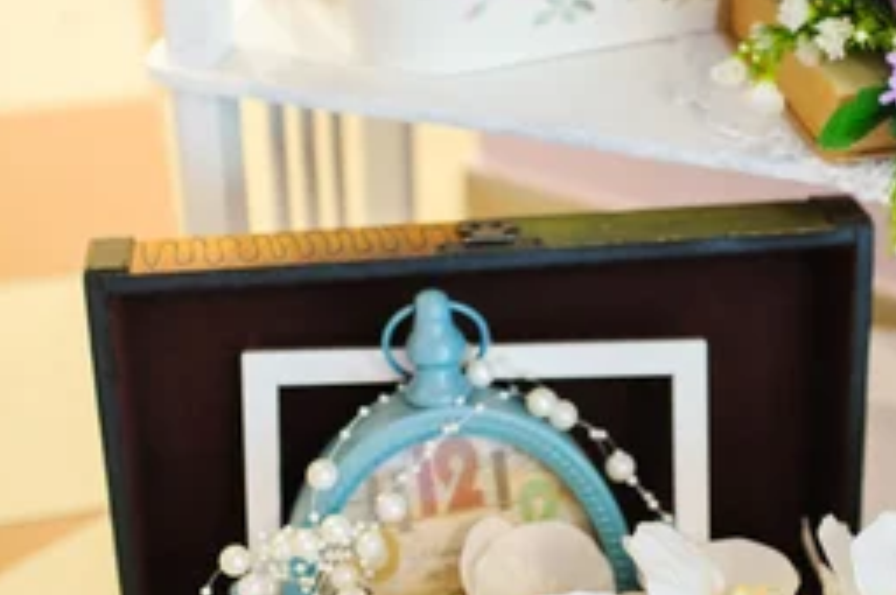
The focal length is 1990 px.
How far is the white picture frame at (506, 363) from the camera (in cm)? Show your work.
Opposite edges: (240, 442), (709, 436)
Physical size ~ 30.2 cm
Size in pixels = sqrt((709 - 240)**2 + (442 - 436)**2) = 469 px
Depth = focal length * physical size / size in pixels = 1990 * 30.2 / 469 = 128.1 cm
